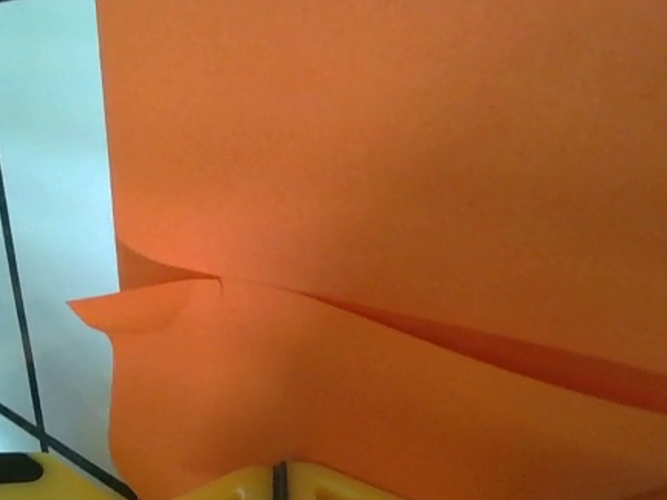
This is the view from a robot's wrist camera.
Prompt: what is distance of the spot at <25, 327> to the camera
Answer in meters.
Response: ~0.133 m

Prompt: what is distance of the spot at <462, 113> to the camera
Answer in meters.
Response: ~0.064 m

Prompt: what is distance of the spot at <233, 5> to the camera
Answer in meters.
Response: ~0.077 m

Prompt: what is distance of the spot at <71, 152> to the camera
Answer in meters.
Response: ~0.106 m

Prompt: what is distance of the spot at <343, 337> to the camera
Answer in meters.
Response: ~0.079 m

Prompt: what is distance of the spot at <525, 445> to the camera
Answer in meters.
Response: ~0.067 m

